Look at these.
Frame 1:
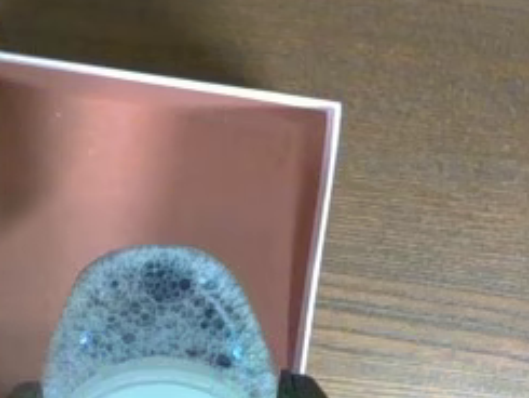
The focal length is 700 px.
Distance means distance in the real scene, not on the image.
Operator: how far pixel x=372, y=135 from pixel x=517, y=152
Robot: I'd say 0.069 m.
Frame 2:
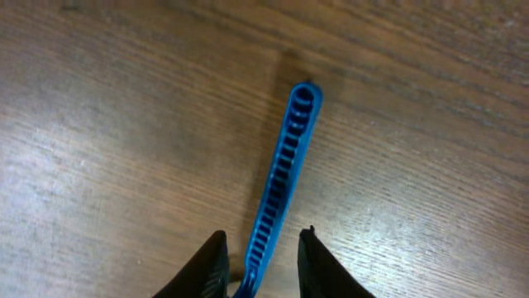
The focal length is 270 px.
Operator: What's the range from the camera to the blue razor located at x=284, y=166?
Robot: 0.107 m.
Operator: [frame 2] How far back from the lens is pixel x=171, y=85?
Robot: About 0.101 m from the camera.
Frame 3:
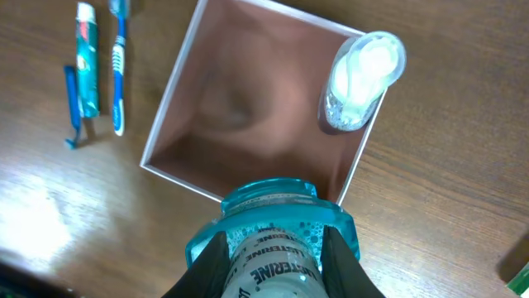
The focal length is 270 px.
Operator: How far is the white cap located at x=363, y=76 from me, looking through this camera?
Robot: About 0.168 m from the camera.
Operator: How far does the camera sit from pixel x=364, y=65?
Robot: Estimated at 0.168 m.
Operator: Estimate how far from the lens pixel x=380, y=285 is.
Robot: Roughly 0.330 m.
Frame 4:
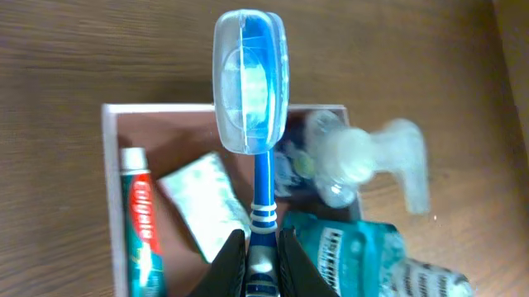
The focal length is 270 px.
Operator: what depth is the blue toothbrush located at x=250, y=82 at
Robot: About 0.080 m from the camera.
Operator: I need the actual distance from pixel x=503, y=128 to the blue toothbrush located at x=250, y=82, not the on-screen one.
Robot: I get 0.774 m.
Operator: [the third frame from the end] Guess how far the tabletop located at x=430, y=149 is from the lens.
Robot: It's 0.109 m away.
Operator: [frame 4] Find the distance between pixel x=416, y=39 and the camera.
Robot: Maybe 0.489 m.
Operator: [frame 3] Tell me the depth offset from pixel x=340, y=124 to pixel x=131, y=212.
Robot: 0.126 m behind.
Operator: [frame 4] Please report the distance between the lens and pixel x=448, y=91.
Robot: It's 0.518 m away.
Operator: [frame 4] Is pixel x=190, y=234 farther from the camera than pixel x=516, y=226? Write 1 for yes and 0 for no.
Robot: 0
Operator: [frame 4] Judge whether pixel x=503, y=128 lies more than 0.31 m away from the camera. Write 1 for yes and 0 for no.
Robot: 1
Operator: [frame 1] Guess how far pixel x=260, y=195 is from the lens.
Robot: It's roughly 0.343 m from the lens.
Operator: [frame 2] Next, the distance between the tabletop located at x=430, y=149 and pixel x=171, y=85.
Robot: Around 0.106 m, point to point.
